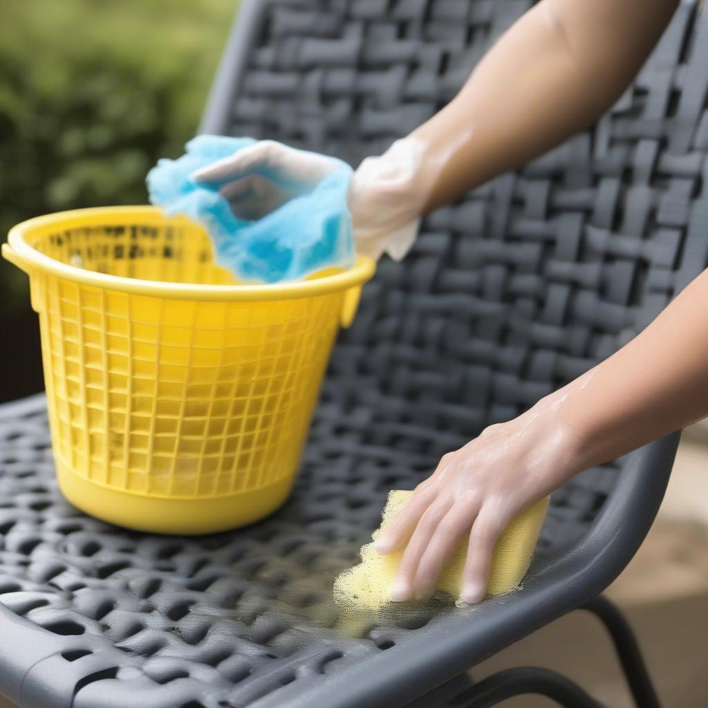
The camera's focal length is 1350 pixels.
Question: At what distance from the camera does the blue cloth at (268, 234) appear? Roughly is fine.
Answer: Roughly 979 millimeters

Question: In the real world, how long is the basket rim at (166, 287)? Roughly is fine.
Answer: Roughly 238 millimeters

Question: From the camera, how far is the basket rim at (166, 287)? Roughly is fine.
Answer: Roughly 846 millimeters

